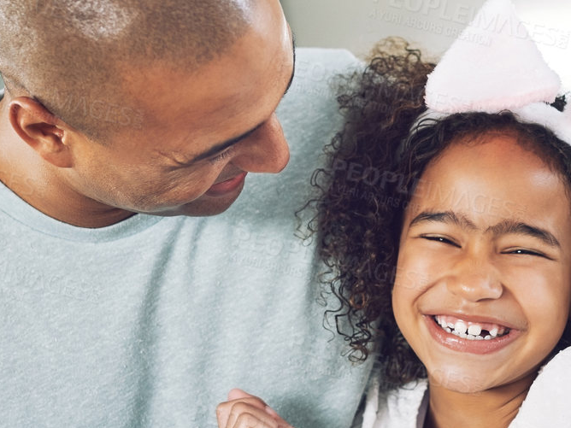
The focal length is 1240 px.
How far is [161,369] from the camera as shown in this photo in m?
1.22

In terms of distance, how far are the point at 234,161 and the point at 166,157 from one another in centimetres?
6

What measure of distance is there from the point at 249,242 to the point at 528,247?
0.29m

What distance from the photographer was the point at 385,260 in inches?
48.5

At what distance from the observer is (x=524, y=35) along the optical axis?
3.82 feet

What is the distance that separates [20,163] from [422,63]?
0.44m

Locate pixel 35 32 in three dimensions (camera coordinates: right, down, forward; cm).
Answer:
(-20, -14, 100)

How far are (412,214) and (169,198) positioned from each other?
24 cm

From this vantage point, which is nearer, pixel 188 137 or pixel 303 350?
pixel 188 137

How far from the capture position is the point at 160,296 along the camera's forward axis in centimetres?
122

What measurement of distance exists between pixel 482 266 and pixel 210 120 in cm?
28

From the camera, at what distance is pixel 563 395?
3.52 ft

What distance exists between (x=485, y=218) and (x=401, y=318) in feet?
0.41

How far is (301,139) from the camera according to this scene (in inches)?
50.3

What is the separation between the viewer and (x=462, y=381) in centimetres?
110

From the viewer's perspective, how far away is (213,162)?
1.04 m

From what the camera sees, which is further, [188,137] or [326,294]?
[326,294]

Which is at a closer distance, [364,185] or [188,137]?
[188,137]

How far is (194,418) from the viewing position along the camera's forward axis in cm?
120

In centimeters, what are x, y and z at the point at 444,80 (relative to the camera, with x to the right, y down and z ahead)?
(15, -12, 114)

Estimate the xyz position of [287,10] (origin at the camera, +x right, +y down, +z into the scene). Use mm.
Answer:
(11, -836, 5167)
